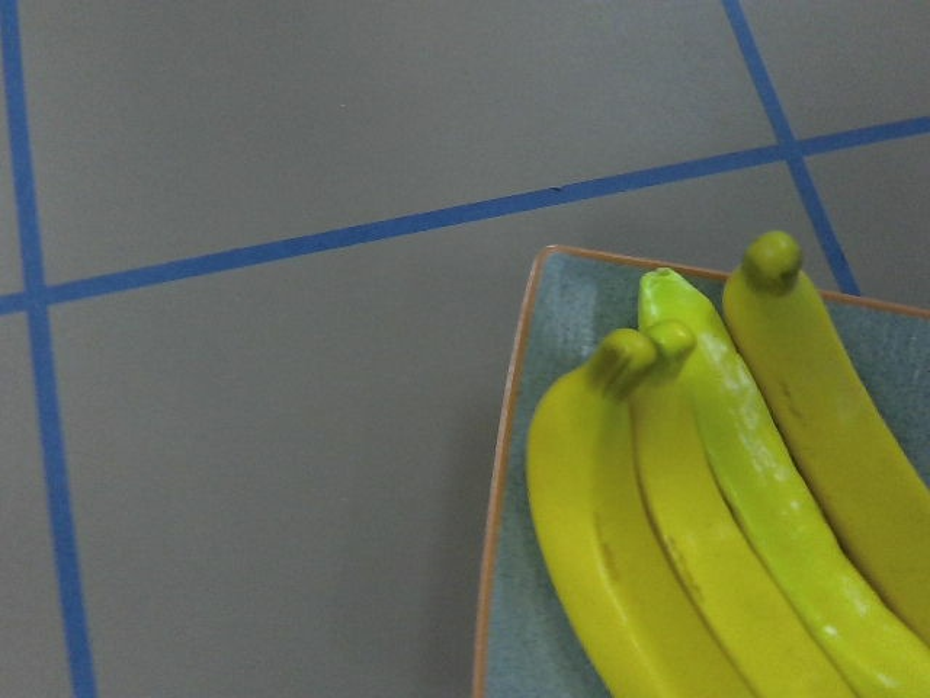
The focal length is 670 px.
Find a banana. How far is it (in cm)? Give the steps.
Position in the image: (874, 495)
Opposite edges: (797, 465), (883, 419)
Apparent size = sqrt((883 - 797)^2 + (465 - 419)^2) = 98 px
True size ≈ 3.8 cm
Distance from the camera = focal length * true size / apparent size = 670 * 3.8 / 98 = 26.0 cm
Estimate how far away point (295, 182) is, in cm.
40.5
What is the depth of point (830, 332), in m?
0.273
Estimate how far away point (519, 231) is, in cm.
39.1
